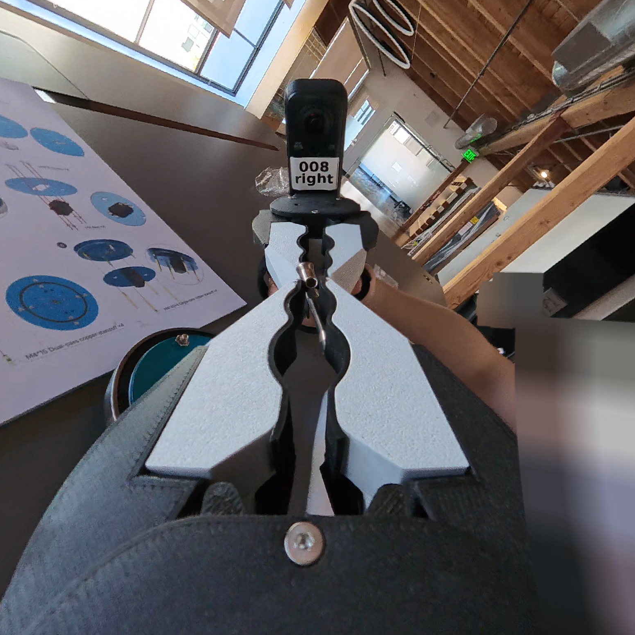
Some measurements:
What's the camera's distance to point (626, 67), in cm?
Roughly 289.6 cm.
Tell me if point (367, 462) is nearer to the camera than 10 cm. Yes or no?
yes
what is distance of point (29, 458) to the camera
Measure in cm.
Point (29, 458) sits about 12.7 cm away.
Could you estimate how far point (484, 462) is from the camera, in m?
0.066 m.
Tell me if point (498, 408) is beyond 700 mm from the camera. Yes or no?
no
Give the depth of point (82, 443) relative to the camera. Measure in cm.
Looks like 14.1 cm.
